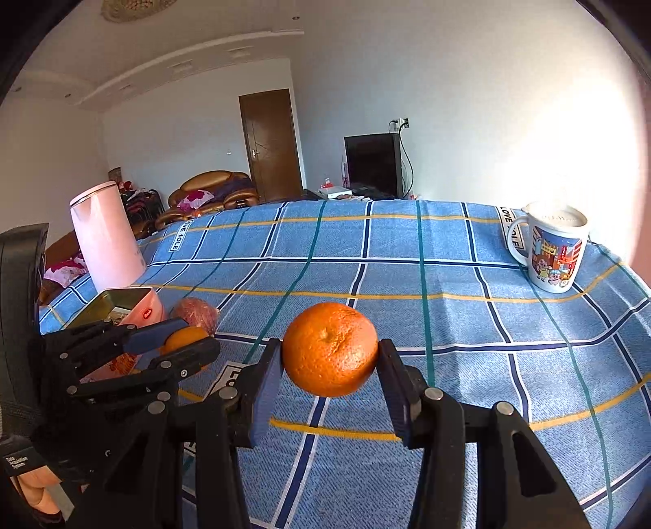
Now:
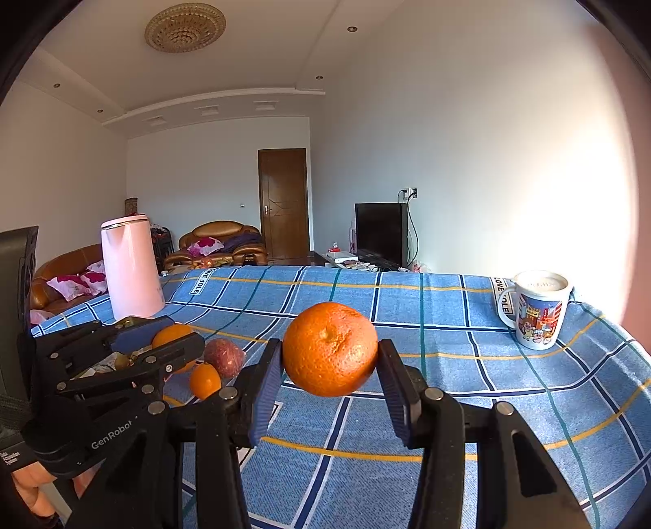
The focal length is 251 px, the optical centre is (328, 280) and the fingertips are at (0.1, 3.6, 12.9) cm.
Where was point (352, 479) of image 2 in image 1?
[341, 465]
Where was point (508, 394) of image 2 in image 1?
[526, 348]
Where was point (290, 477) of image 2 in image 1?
[269, 463]
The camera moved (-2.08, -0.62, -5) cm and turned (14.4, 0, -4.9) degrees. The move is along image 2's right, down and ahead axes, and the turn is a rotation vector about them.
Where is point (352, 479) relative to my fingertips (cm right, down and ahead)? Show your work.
Same point in image 1: (341, 465)
Lens distortion: too large to triangulate
Depth by eye ≈ 14.0 cm
Right of the camera ≈ 1.8 cm
Down from the camera ≈ 14.7 cm
Offset = (right, down, depth) − fingertips = (1.8, 14.7, 14.0) − (0.1, 3.6, 12.9) = (1.7, 11.1, 1.1) cm
Between the fingers? no
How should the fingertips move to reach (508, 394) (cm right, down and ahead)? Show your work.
Same point in image 1: (526, 348)
Lens distortion: too large to triangulate
Depth by eye ≈ 19.5 cm
Right of the camera ≈ 19.2 cm
Down from the camera ≈ 12.2 cm
Offset = (right, down, depth) − fingertips = (19.2, 12.2, 19.5) − (0.1, 3.6, 12.9) = (19.1, 8.6, 6.6) cm
Between the fingers? no
